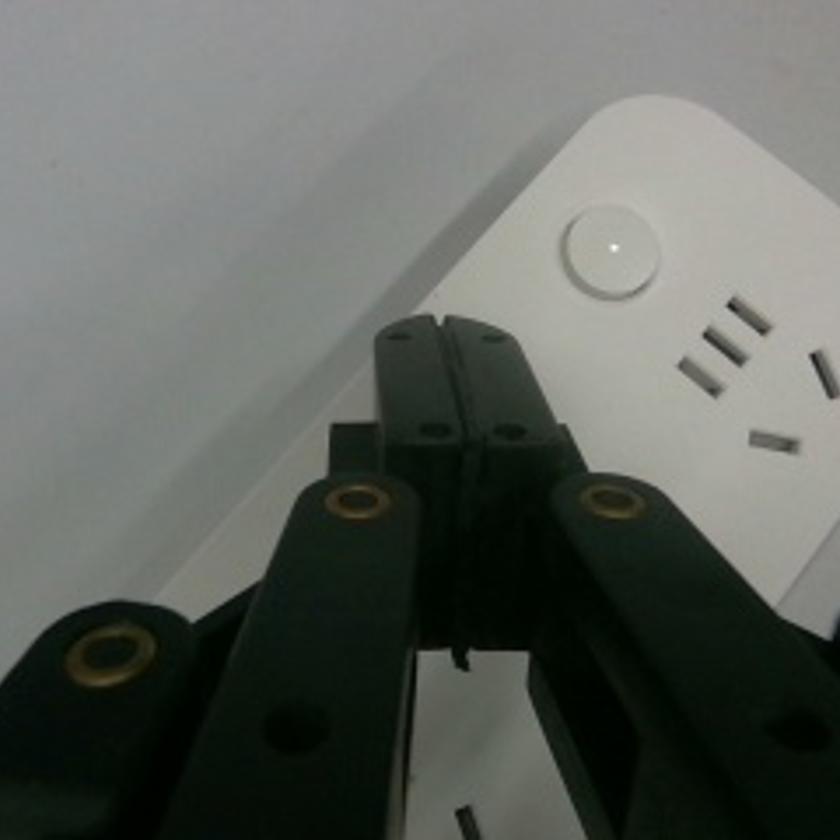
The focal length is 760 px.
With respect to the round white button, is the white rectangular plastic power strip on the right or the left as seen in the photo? right
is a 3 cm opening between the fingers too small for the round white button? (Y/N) N
